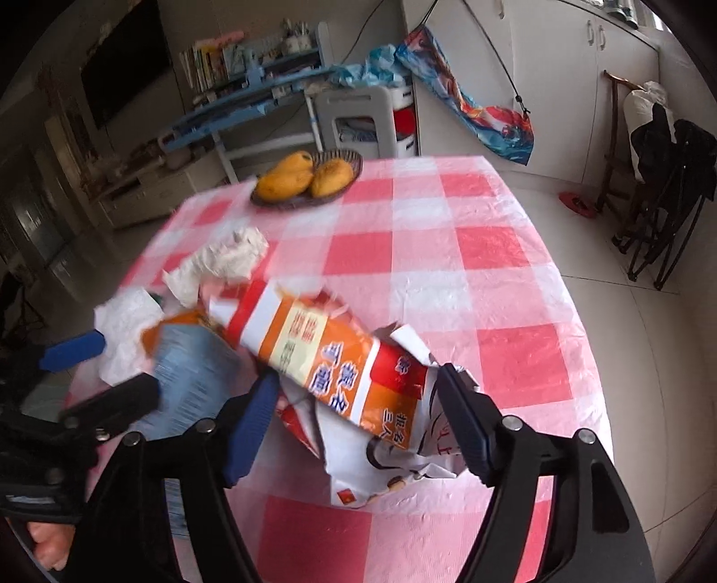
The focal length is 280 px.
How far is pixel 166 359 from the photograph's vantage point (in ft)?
0.373

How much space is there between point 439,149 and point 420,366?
115.1cm

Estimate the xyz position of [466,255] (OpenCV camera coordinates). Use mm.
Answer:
(87, -36, 206)

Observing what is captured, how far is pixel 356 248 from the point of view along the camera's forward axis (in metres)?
0.236

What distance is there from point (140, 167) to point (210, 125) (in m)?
0.991

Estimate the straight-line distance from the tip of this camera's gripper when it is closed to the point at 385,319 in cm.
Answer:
6.0

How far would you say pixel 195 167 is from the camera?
118.5 centimetres

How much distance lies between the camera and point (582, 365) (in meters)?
0.126

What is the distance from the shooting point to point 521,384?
13.1cm

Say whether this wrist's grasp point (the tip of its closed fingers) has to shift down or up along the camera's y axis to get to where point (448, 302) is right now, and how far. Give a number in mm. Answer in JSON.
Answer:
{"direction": "up", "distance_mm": 36}

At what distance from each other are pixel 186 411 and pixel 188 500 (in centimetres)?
8.3

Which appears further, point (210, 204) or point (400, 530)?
point (210, 204)

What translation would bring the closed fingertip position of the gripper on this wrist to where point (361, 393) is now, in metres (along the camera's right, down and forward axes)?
(0.000, 0.001, -0.022)

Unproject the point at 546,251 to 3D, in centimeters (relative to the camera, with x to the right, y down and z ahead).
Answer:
(16.1, -4.2, 19.2)

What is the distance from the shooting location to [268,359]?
99 millimetres

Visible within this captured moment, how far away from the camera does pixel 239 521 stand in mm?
105

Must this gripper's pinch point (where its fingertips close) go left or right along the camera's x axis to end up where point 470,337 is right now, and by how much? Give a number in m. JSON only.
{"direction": "right", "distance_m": 0.069}

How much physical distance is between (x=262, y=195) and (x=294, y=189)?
0.130 ft

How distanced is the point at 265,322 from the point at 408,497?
0.346 ft

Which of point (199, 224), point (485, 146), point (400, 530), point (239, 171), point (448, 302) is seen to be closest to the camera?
point (400, 530)

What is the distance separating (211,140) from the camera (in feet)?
4.080

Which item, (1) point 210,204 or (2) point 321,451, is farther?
(1) point 210,204

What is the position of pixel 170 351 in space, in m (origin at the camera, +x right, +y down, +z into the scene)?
(-0.097, 0.026, 0.117)

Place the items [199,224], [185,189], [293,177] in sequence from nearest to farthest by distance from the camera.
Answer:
[293,177]
[199,224]
[185,189]

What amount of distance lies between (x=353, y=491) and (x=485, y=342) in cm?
11.3

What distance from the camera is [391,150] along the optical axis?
976mm
